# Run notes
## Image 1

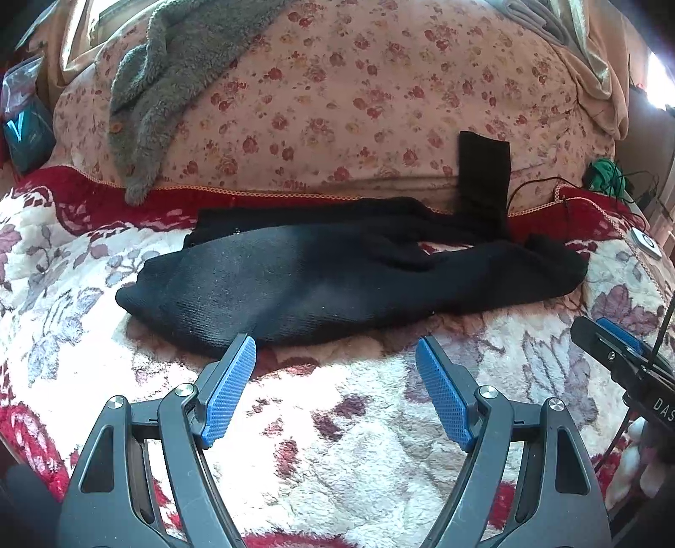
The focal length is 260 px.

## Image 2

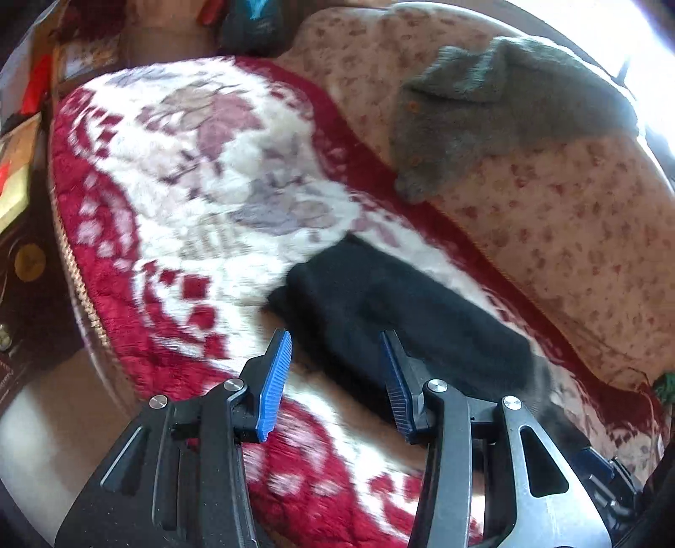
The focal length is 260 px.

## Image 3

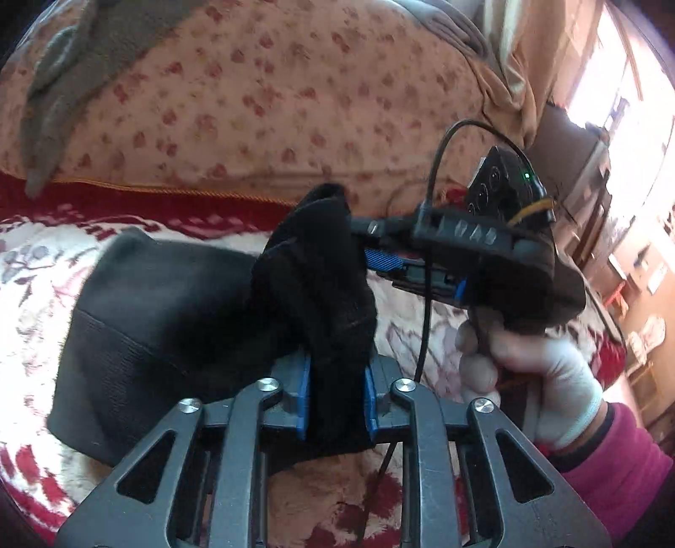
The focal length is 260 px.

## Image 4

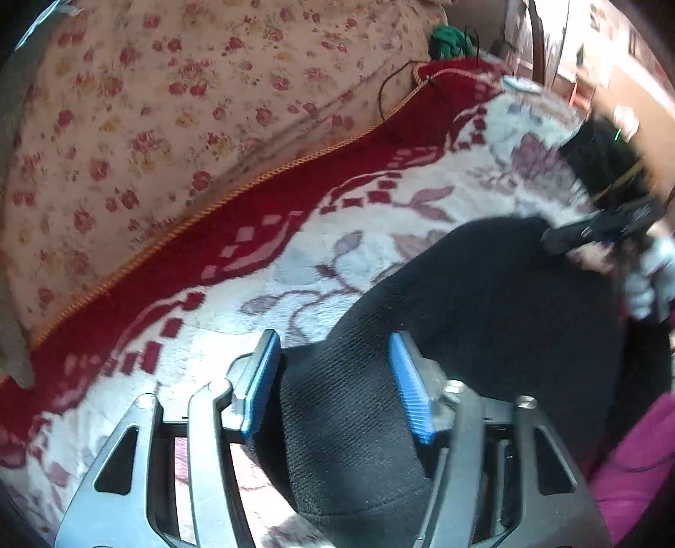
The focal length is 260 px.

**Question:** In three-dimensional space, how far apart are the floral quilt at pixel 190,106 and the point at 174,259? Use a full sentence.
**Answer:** From the floral quilt at pixel 190,106 to the point at 174,259 it is 19.1 cm.

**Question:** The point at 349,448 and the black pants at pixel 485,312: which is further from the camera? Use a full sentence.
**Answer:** Of the pair the point at 349,448 and the black pants at pixel 485,312, the one farther out is the black pants at pixel 485,312.

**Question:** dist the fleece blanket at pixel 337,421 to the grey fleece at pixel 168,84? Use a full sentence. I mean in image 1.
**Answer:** The real-world distance between the fleece blanket at pixel 337,421 and the grey fleece at pixel 168,84 is approximately 55.5 cm.

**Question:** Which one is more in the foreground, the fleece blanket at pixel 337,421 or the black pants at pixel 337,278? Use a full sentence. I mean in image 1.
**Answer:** The fleece blanket at pixel 337,421 and the black pants at pixel 337,278 differ in depth, and the closer of them is the fleece blanket.

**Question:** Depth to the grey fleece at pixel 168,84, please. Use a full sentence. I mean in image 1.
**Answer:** From where the picture was taken, the grey fleece at pixel 168,84 is about 29.9 cm away.

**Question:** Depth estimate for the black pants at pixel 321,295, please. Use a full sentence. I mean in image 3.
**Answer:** By my estimate, the black pants at pixel 321,295 are 10.3 cm from the camera.

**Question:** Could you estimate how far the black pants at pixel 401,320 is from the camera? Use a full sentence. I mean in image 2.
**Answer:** The camera sees the black pants at pixel 401,320 at a depth of 19.4 cm.

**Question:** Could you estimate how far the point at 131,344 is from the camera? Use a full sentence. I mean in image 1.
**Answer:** Seen from the camera, the point at 131,344 lies at a depth of 16.6 cm.

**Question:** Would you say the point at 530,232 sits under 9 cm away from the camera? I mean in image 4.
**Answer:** no

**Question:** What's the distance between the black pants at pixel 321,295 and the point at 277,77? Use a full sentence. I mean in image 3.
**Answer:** The vector from the black pants at pixel 321,295 to the point at 277,77 has a length of 45.8 cm.

